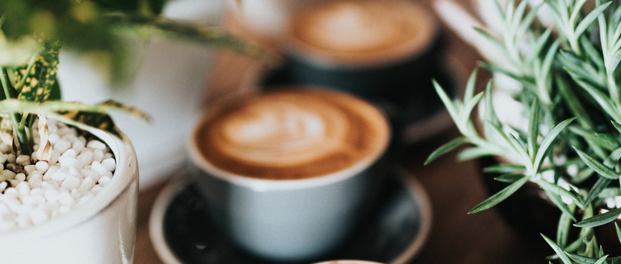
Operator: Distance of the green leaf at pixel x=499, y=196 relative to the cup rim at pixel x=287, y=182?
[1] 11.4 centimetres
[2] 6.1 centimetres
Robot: 1
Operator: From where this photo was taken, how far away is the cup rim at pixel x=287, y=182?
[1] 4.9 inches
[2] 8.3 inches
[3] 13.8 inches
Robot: 3
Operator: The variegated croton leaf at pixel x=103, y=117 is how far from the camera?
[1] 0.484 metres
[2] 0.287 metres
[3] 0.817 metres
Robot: 2
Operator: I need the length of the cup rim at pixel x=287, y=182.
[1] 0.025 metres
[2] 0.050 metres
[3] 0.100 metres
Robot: 3
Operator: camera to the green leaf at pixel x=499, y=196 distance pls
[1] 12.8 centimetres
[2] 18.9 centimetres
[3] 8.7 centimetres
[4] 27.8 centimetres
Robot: 4
